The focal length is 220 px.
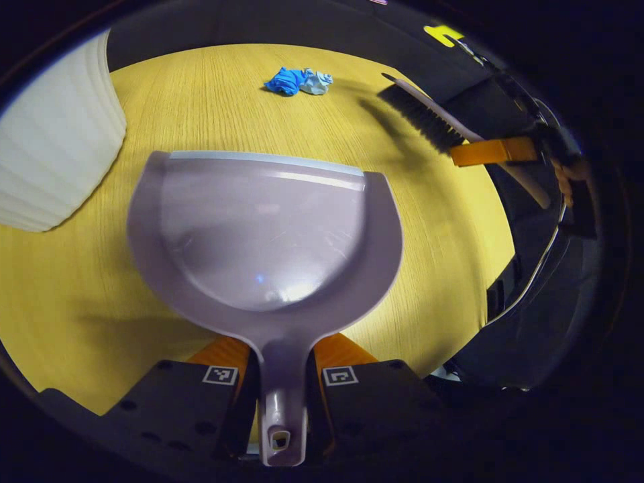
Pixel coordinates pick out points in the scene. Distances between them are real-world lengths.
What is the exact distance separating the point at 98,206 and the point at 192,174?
10.7cm

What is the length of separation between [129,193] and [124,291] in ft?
0.332

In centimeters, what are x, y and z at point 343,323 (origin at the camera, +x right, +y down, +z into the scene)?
(1.6, 5.8, 12.8)

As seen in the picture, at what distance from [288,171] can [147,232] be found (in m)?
0.125

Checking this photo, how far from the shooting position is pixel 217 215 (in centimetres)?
14.9

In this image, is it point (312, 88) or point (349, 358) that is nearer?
point (349, 358)

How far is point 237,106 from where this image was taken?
0.190m

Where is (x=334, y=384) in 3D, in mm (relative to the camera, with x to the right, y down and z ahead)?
(8, 62, 67)

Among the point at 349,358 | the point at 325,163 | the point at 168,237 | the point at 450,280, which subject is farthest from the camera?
the point at 450,280

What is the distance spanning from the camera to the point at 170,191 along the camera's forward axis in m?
0.137

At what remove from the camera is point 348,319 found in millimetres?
130

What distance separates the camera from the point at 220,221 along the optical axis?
0.490 ft

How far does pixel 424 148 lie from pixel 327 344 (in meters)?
0.351

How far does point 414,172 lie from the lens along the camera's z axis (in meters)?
0.271

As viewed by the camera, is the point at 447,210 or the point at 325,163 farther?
the point at 447,210

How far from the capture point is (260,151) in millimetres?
187

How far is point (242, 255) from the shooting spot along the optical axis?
150 mm

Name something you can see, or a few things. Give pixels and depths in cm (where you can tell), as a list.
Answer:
- mauve dustpan (263, 235): 15.9 cm
- white ribbed garbage bin (45, 154)
